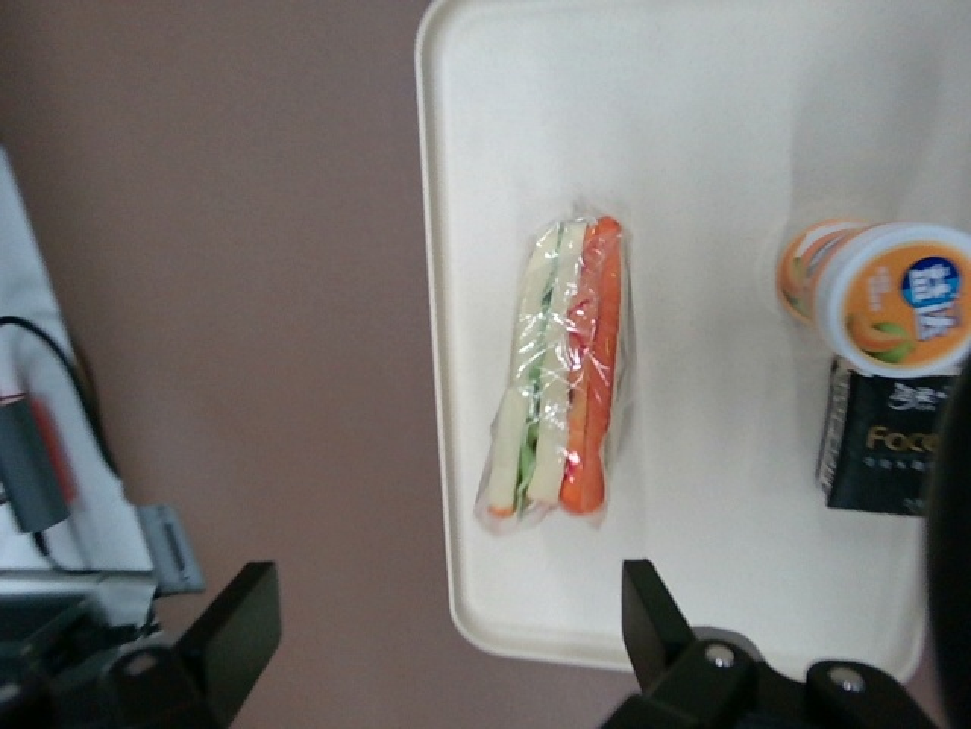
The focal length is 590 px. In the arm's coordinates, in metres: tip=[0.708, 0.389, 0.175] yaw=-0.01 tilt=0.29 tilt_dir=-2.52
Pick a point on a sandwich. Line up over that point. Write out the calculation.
Sandwich: at (560, 374)
Spot straight below the gripper: (526, 419)
Gap right in the picture ~ 0.013 m
Gap up in the picture ~ 0.017 m
Picture right, in the arm's axes = (cos(yaw), sin(yaw)) = (cos(-0.01), sin(-0.01)) = (1.000, -0.010)
Picture up, in the arm's axes = (-sin(yaw), cos(yaw)) = (0.010, 1.000)
Move = gap right * picture right + gap up * picture up = 0.013 * (1.000, -0.010) + 0.017 * (0.010, 1.000) = (0.013, 0.017) m
Target = tip + move = (0.708, 0.389) + (0.013, 0.017) = (0.721, 0.406) m
Distance to move = sqrt(0.013**2 + 0.017**2) = 0.021 m
Lined up to begin with (within 0.02 m)? 0.021 >= 0.02, so no
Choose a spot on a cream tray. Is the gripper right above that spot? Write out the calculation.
Cream tray: at (713, 183)
Spot straight below the gripper: (526, 419)
Gap right in the picture ~ 0.076 m
Gap up in the picture ~ 0.096 m
Picture right, in the arm's axes = (cos(yaw), sin(yaw)) = (cos(-0.01), sin(-0.01)) = (1.000, -0.010)
Picture up, in the arm's axes = (-sin(yaw), cos(yaw)) = (0.010, 1.000)
Move = gap right * picture right + gap up * picture up = 0.076 * (1.000, -0.010) + 0.096 * (0.010, 1.000) = (0.077, 0.095) m
Target = tip + move = (0.708, 0.389) + (0.077, 0.095) = (0.785, 0.484) m
Distance to move = sqrt(0.077**2 + 0.095**2) = 0.122 m
Lined up (within 0.02 m)? 0.122 >= 0.02, so no
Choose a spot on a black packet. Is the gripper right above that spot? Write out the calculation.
Black packet: at (888, 442)
Spot straight below the gripper: (526, 419)
Gap right in the picture ~ 0.159 m
Gap up in the picture ~ -0.018 m
Picture right, in the arm's axes = (cos(yaw), sin(yaw)) = (cos(-0.01), sin(-0.01)) = (1.000, -0.010)
Picture up, in the arm's axes = (-sin(yaw), cos(yaw)) = (0.010, 1.000)
Move = gap right * picture right + gap up * picture up = 0.159 * (1.000, -0.010) + (-0.018) * (0.010, 1.000) = (0.159, -0.020) m
Target = tip + move = (0.708, 0.389) + (0.159, -0.020) = (0.867, 0.369) m
Distance to move = sqrt(0.159**2 + (-0.020)**2) = 0.160 m
Lined up (within 0.02 m)? 0.160 >= 0.02, so no
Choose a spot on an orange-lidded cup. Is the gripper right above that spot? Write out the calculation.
Orange-lidded cup: at (895, 295)
Spot straight below the gripper: (526, 419)
Gap right in the picture ~ 0.129 m
Gap up in the picture ~ 0.058 m
Picture right, in the arm's axes = (cos(yaw), sin(yaw)) = (cos(-0.01), sin(-0.01)) = (1.000, -0.010)
Picture up, in the arm's axes = (-sin(yaw), cos(yaw)) = (0.010, 1.000)
Move = gap right * picture right + gap up * picture up = 0.129 * (1.000, -0.010) + 0.058 * (0.010, 1.000) = (0.130, 0.057) m
Target = tip + move = (0.708, 0.389) + (0.130, 0.057) = (0.838, 0.446) m
Distance to move = sqrt(0.130**2 + 0.057**2) = 0.142 m
Lined up (within 0.02 m)? 0.142 >= 0.02, so no
